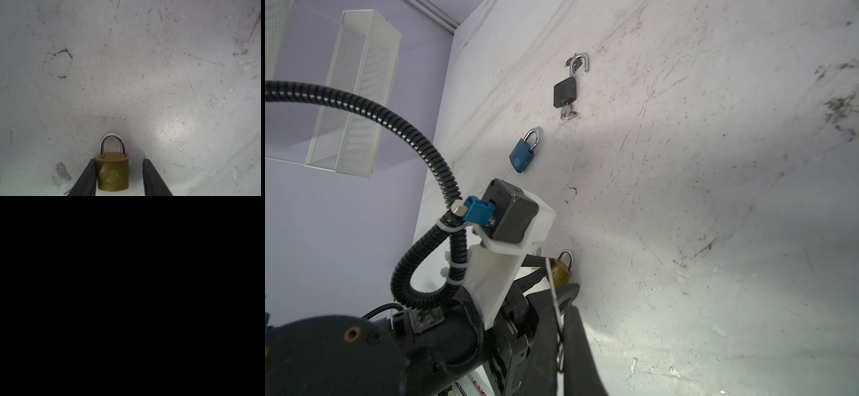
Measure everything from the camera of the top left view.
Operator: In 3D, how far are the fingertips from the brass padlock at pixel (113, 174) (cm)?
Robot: 0.9 centimeters
